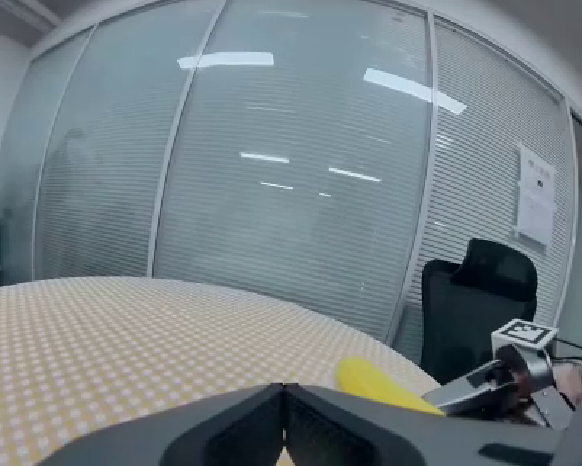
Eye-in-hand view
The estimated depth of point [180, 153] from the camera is 35.4 inches.
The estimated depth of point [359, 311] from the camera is 32.3 inches.
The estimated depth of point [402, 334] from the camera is 31.3 inches.
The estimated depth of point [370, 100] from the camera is 34.6 inches.
